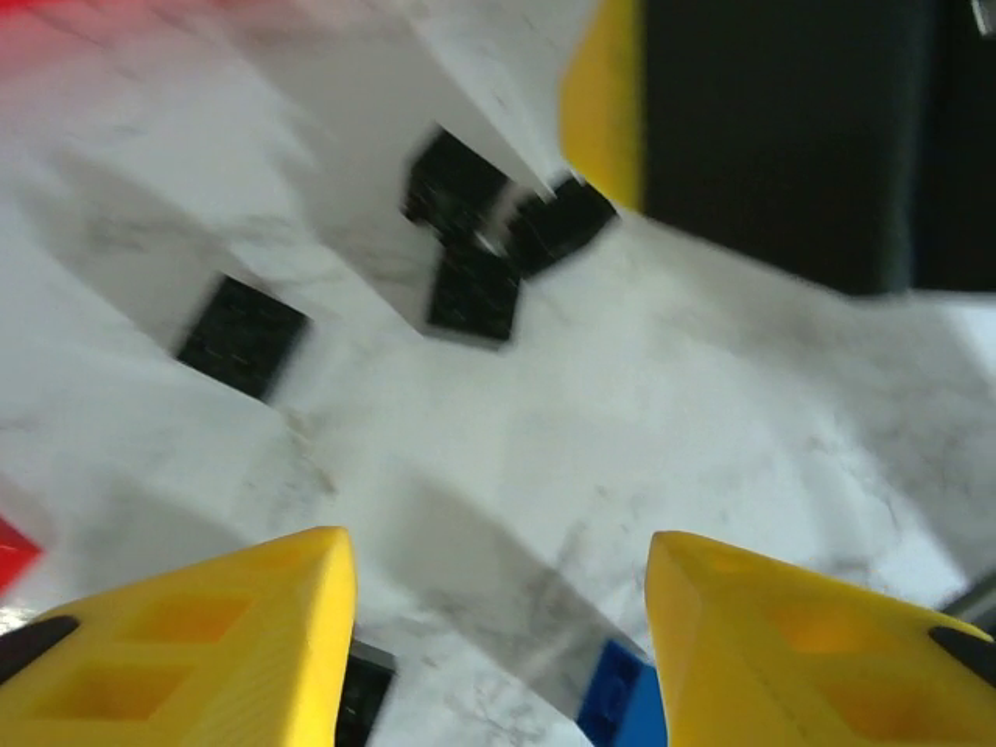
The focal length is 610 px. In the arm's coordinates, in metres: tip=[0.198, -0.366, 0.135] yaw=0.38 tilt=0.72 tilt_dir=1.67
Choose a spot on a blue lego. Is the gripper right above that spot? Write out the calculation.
Blue lego: at (620, 715)
Going straight down, the gripper lands at: (419, 514)
Gap right in the image ≈ 0.063 m
Gap up in the image ≈ -0.062 m
Image right, in the arm's axes = (cos(yaw), sin(yaw)) = (cos(0.38), sin(0.38)) = (0.929, 0.371)
Image up, in the arm's axes = (-sin(yaw), cos(yaw)) = (-0.371, 0.929)
Move = gap right × image right + gap up × image up = 0.063 × (0.929, 0.371) + (-0.062) × (-0.371, 0.929) = (0.082, -0.034) m
Goal = tip + move = (0.198, -0.366) + (0.082, -0.034) = (0.280, -0.400) m
Length of the move = √(0.082² + (-0.034)²) = 0.089 m
Lined up (within 0.02 m)? 0.089 ≥ 0.02, so no
